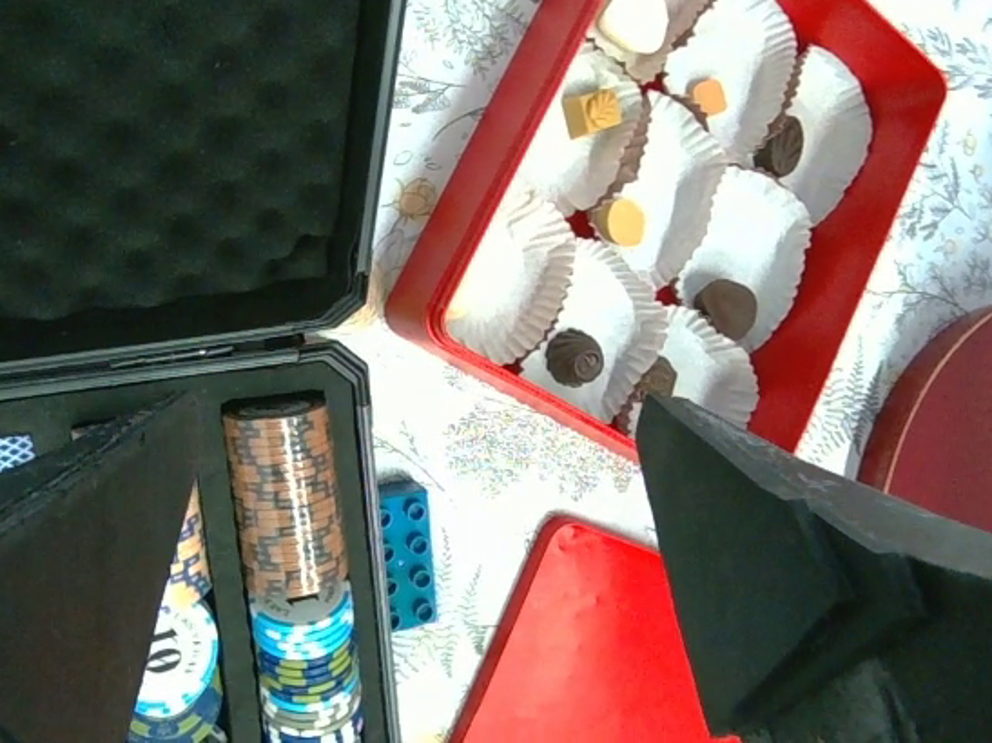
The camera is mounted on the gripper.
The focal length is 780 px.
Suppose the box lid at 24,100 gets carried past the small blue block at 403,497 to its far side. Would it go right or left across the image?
right
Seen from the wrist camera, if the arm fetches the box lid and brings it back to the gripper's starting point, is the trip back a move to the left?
no
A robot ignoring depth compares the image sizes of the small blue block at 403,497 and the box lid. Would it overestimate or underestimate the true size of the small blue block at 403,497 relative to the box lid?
underestimate
